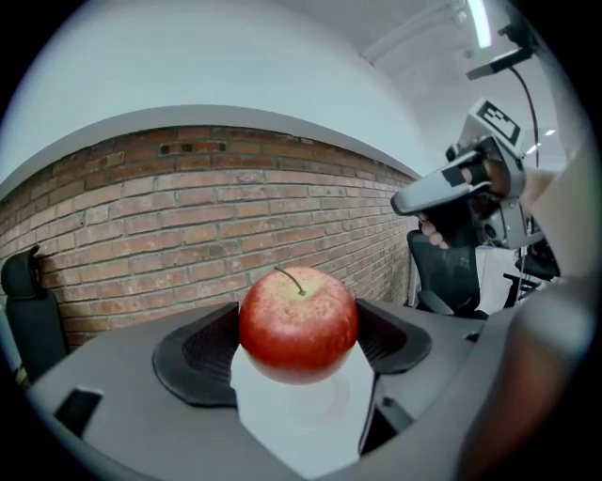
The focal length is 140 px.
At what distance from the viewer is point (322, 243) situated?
613mm

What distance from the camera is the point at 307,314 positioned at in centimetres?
6.1

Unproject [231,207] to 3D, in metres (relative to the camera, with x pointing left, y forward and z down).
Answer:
(0.219, 0.421, -0.098)

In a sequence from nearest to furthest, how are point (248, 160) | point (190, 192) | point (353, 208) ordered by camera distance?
point (190, 192) < point (248, 160) < point (353, 208)

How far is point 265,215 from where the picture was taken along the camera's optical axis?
482 millimetres

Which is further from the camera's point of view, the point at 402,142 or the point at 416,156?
the point at 416,156

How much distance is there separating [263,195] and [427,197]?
0.461 m

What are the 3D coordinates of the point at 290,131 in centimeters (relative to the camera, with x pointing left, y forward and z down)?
(3.9, 45.6, -40.1)

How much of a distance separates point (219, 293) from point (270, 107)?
599mm

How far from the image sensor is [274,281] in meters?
0.080

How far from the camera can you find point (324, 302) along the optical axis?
0.219 feet

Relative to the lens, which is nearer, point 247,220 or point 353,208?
point 247,220

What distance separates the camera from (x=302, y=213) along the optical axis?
56.0 centimetres

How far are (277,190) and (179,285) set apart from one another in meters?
0.452

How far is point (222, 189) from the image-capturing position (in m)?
0.404

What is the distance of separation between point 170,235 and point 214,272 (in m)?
0.174

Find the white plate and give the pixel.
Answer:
(324, 410)

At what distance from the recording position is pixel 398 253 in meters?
1.078
